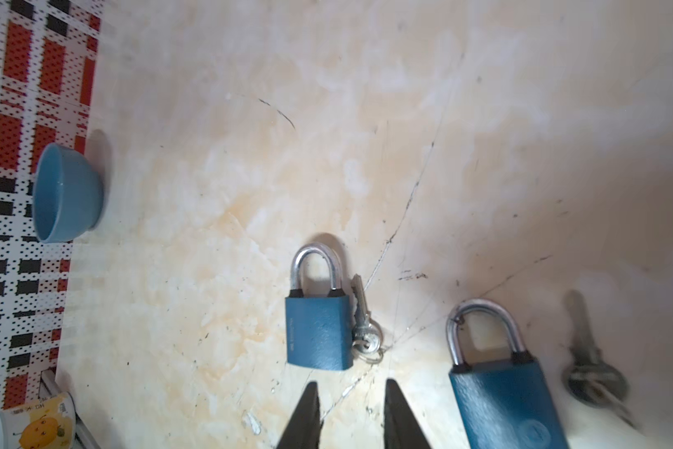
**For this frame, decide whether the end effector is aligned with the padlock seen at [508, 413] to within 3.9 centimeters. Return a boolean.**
False

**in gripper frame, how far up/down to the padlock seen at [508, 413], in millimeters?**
Down: 23 millimeters.

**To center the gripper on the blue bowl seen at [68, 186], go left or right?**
Left.

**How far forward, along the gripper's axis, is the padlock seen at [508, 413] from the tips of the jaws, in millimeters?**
Roughly 10 millimeters.

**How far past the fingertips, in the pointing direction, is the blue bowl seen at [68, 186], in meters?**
Roughly 0.26 meters.

